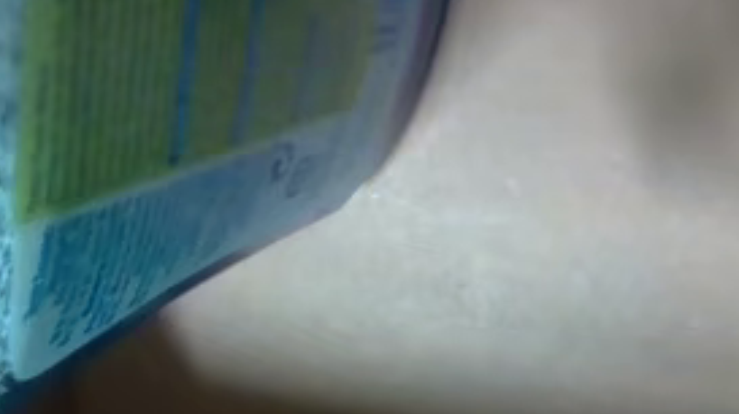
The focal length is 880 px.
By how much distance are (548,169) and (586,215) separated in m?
0.011

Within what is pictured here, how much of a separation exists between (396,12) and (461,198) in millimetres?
39

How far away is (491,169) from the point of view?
159mm

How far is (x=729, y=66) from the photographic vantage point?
0.137m

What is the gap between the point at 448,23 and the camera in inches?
6.11

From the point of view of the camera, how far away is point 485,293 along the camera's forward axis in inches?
6.51

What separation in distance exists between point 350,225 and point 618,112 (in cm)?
5.7

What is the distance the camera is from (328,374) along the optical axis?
0.607ft

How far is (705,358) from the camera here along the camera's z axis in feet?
0.493

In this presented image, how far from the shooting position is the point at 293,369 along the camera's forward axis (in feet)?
0.618

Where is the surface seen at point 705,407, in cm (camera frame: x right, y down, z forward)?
(6.2, 3.7, 15.3)

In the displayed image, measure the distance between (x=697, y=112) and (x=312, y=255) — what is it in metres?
0.080

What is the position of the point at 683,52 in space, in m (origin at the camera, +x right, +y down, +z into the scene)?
(0.051, -0.025, 0.140)

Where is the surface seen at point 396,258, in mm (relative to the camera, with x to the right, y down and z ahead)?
(6, 10, 171)

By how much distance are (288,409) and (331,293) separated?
31 mm

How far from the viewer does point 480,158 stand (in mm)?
159

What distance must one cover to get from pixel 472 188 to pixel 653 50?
41 millimetres

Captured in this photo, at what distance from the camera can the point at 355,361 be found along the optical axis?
182mm
